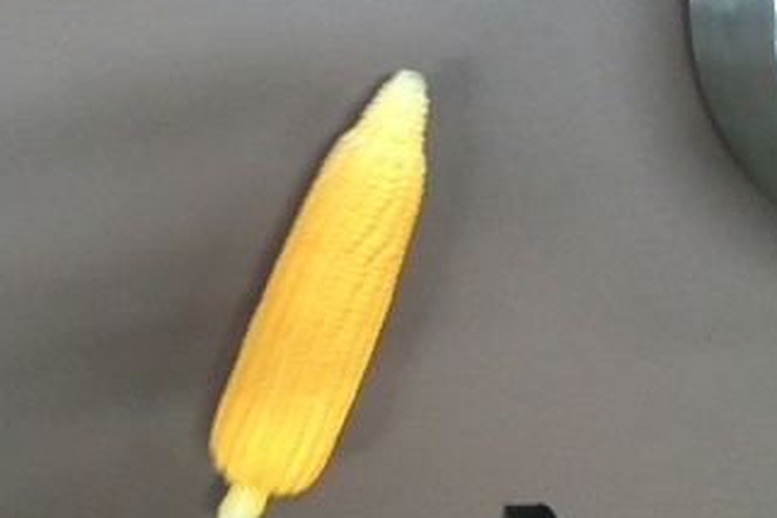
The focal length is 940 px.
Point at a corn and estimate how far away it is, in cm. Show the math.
Position in the image: (323, 308)
Opposite edges: (267, 284), (383, 328)
Apparent size = √((383 - 267)² + (328 - 284)²) = 124 px
Real size ≈ 4.9 cm
Distance = focal length × real size / apparent size = 940 × 4.9 / 124 = 37.1 cm
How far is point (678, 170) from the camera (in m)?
0.382
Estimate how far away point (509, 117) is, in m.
0.381
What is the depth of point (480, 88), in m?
0.379
